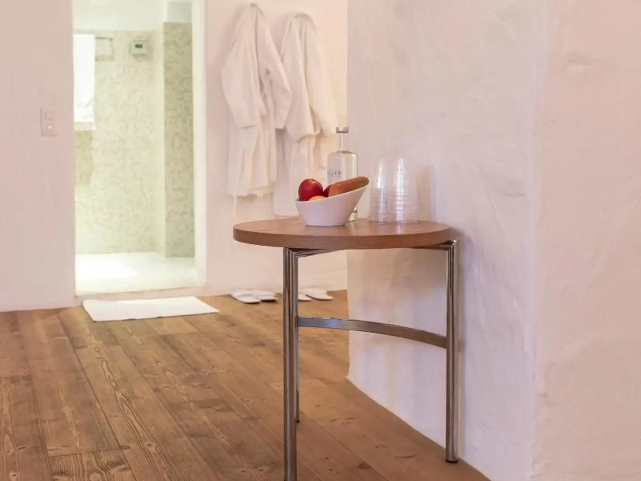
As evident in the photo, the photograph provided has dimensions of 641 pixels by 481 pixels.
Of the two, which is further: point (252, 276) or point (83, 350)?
point (252, 276)

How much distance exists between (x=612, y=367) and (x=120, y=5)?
15.7 feet

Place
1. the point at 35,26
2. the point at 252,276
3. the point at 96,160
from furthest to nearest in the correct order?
the point at 96,160
the point at 252,276
the point at 35,26

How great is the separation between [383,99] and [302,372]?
997mm

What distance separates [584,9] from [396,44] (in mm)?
649

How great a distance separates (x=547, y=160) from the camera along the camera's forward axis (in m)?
1.68

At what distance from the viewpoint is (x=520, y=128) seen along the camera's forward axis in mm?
1708

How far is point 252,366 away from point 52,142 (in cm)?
168

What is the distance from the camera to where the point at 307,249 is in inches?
69.1

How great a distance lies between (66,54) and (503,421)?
2813 millimetres

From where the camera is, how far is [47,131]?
3662 millimetres

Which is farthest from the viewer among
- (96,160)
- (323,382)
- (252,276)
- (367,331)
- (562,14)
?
(96,160)

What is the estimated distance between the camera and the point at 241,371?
272 centimetres

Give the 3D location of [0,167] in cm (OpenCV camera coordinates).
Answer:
(-155, -35, 358)

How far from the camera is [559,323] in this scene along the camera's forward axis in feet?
5.67

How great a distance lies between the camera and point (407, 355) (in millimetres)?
2252

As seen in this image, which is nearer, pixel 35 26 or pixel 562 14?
pixel 562 14

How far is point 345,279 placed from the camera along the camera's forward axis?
4438mm

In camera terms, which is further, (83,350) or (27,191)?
(27,191)

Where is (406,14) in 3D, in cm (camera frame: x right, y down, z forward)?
(24, -63, 216)

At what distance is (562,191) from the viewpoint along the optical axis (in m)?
1.70

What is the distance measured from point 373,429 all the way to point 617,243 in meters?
0.82

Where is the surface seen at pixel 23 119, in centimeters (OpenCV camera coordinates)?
(-145, -59, 361)
